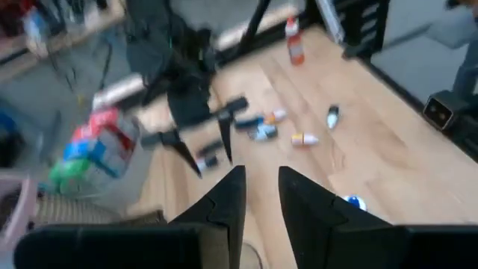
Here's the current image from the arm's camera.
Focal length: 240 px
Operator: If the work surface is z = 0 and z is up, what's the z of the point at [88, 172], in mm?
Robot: 101 mm.
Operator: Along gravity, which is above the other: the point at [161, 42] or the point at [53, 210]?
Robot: The point at [161, 42].
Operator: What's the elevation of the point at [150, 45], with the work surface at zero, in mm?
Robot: 263 mm.
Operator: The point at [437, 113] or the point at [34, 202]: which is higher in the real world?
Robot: The point at [34, 202].
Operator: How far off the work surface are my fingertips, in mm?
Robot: 292 mm.
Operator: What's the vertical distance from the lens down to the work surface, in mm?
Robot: 387 mm.
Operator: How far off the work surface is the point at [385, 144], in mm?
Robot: 0 mm.
